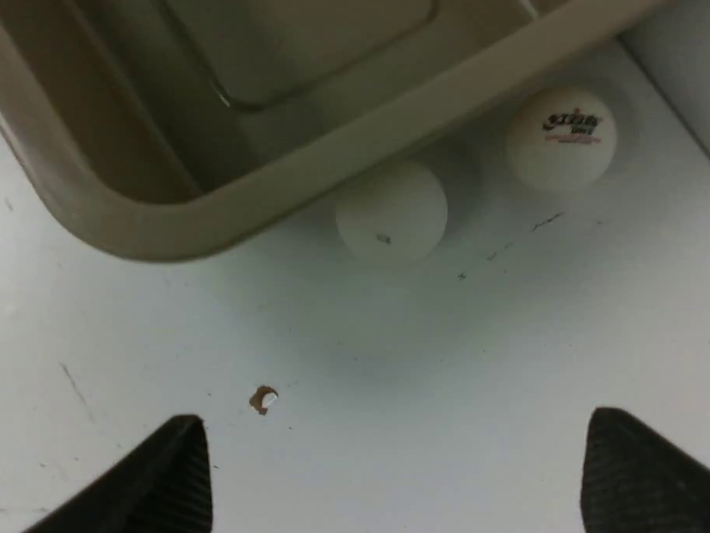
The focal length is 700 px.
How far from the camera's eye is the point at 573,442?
0.26 metres

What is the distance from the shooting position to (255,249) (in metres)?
0.27

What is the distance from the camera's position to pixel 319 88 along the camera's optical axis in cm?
28.6

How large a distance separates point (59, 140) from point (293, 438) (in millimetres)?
127

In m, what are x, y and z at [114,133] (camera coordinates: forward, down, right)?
(0.239, -0.044, -0.080)

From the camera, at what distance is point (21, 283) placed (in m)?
0.26

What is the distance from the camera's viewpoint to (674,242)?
0.931 feet

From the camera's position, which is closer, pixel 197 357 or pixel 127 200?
pixel 127 200

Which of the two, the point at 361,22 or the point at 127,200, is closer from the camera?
the point at 127,200

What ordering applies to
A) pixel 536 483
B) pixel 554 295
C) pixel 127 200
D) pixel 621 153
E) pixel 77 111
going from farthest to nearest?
1. pixel 621 153
2. pixel 554 295
3. pixel 536 483
4. pixel 77 111
5. pixel 127 200

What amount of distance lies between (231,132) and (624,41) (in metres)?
0.17

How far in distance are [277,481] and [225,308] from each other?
65 millimetres

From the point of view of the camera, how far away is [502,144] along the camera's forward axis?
290mm

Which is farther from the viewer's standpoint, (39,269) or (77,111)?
(39,269)

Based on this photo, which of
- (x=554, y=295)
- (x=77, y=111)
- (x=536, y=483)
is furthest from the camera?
(x=554, y=295)

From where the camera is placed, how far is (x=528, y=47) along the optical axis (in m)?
0.20

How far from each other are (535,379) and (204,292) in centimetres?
12.8

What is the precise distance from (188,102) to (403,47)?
0.09 m

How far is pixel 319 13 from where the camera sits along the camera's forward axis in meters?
0.30

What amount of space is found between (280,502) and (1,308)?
12.0cm

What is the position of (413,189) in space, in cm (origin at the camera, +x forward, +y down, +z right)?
(24.1, -2.6, 2.0)

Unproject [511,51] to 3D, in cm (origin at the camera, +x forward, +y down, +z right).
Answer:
(19.9, -6.0, 4.4)

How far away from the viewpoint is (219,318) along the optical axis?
25.9cm
